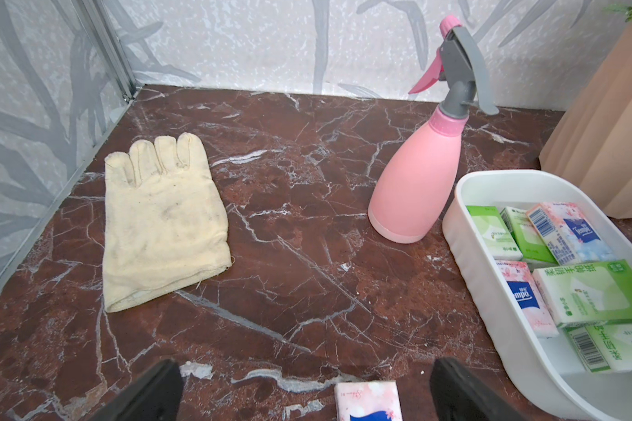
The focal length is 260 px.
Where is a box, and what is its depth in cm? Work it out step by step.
Position in the image: (590, 293)
Opposite edges: (595, 262), (600, 324)
Span in pixels = √((600 − 595)² + (324 − 262)²) = 62 px
Physical span ≈ 5.7 cm
Depth = focal length × physical span / span in pixels = 260 × 5.7 / 62 = 23.9 cm
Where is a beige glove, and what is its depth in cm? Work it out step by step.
Position in the image: (166, 221)
Opposite edges: (105, 228), (225, 212)
Span in pixels = √((225 − 105)² + (228 − 212)²) = 121 px
Physical span ≈ 14.3 cm
Depth = focal length × physical span / span in pixels = 260 × 14.3 / 121 = 30.7 cm
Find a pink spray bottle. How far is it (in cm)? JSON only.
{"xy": [415, 183], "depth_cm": 27.5}
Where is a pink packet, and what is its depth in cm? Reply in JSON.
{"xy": [514, 270], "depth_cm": 28.8}
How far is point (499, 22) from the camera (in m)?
0.473
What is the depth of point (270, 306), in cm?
28.4
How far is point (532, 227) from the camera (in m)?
0.324
